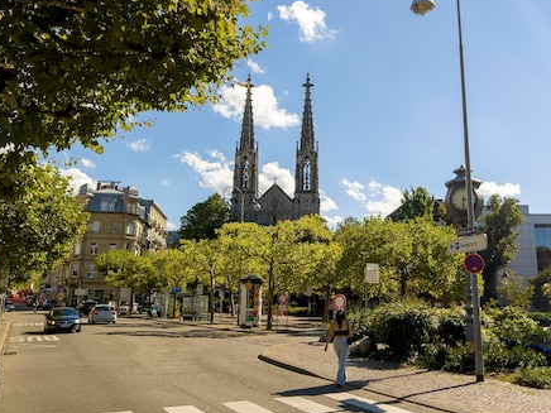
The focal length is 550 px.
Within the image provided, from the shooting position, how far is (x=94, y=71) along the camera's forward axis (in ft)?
26.2

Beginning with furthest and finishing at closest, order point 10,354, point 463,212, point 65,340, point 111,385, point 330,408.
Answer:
1. point 65,340
2. point 10,354
3. point 463,212
4. point 111,385
5. point 330,408

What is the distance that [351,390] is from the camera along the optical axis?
11049 mm

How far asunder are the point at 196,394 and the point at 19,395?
127 inches

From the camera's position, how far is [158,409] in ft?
29.6

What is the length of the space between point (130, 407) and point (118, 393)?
1522mm

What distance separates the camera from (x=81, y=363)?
51.9ft

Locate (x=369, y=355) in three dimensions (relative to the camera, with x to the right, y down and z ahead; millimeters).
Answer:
(2812, 4419, 16516)

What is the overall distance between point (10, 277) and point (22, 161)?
118ft

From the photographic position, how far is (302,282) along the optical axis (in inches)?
1527

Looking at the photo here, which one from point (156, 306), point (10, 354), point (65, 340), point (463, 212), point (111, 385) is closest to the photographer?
point (111, 385)

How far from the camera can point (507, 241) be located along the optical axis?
5553 cm

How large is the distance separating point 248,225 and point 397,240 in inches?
780

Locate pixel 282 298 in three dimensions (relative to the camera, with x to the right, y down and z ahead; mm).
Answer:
(456, 5634, 34152)

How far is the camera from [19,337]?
2710 cm

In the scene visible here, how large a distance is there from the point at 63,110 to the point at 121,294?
250 feet

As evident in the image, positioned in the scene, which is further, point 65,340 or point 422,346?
point 65,340

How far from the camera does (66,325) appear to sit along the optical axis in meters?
30.4

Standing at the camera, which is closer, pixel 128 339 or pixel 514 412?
pixel 514 412

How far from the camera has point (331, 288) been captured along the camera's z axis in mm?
38920

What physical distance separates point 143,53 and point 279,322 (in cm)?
3988

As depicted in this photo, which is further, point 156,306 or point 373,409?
point 156,306

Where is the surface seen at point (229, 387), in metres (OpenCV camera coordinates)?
(-0.92, 3.63, 11.38)
